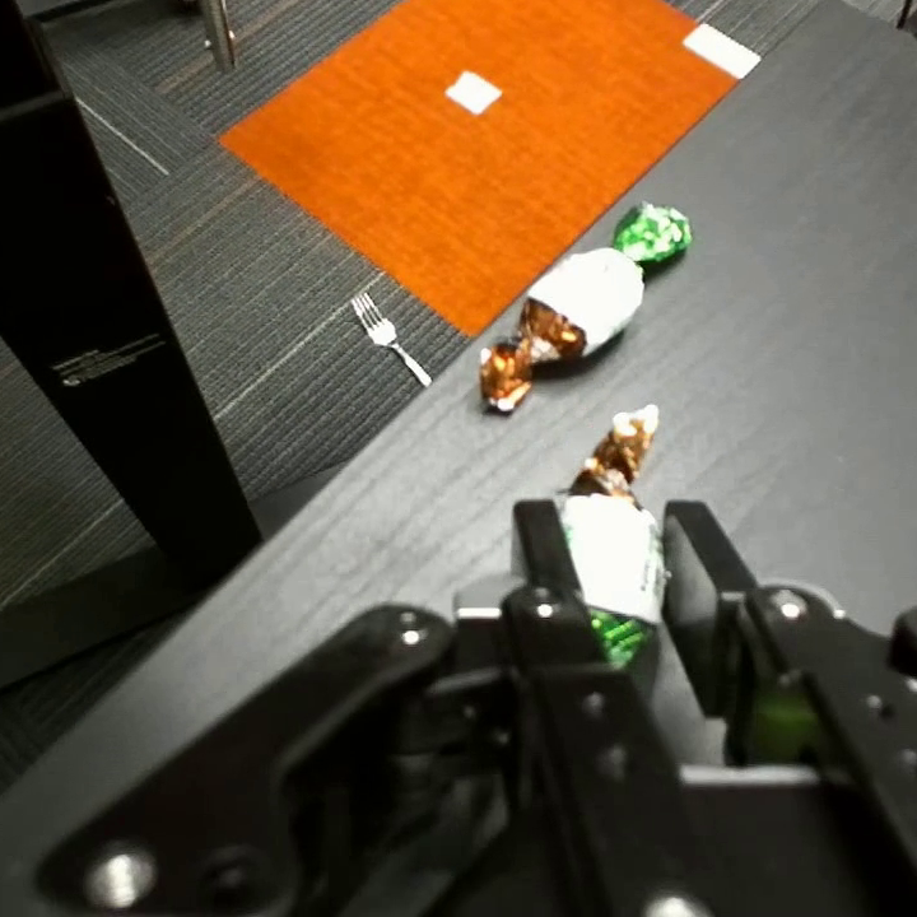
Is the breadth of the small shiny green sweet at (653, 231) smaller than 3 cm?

Yes

